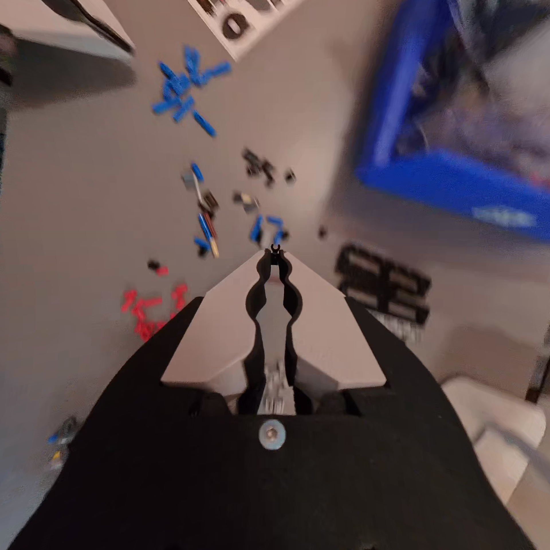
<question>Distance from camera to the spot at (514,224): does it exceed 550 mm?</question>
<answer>No.</answer>
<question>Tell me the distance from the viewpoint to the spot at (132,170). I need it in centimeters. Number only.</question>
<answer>20.3</answer>
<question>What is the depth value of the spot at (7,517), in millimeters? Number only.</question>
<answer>223</answer>
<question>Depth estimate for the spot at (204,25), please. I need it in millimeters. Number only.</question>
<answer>196</answer>
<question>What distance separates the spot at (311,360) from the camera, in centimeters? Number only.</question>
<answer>6.9</answer>
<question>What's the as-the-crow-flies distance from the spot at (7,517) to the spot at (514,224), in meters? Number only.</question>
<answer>0.578</answer>
